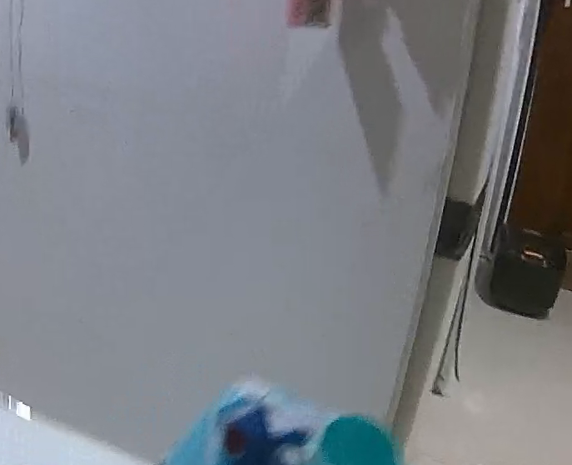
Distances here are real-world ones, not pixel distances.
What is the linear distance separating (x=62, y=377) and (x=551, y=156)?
2284 millimetres

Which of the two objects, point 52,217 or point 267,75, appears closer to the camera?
point 267,75

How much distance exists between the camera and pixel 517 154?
2.48 metres

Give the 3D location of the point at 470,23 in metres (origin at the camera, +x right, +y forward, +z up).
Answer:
(0.194, 0.616, 0.226)

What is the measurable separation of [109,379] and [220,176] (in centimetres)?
40.0

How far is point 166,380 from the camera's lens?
898mm

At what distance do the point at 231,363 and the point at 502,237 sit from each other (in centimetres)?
165.3

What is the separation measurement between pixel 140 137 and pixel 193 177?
0.292 ft

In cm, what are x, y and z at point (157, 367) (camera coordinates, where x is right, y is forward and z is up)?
(-19.1, 89.4, -19.9)

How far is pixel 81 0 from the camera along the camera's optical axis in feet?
2.45

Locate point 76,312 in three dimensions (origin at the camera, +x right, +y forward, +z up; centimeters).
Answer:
(-32.4, 91.7, -11.8)

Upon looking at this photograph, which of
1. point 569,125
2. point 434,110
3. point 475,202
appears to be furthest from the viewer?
point 569,125

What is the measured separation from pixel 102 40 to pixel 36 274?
0.39m

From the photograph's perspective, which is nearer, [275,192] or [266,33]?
[266,33]

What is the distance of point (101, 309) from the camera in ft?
2.94

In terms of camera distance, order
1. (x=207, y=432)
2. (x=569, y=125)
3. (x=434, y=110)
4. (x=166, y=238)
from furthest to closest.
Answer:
(x=569, y=125), (x=166, y=238), (x=434, y=110), (x=207, y=432)

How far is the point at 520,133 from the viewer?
8.072 feet

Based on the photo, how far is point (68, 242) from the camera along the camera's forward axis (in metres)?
0.88

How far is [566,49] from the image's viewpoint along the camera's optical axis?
2392 millimetres

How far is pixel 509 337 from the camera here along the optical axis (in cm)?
192.7

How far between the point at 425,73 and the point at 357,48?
0.08 metres

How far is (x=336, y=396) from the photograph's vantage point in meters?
0.81

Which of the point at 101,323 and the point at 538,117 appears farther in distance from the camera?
the point at 538,117
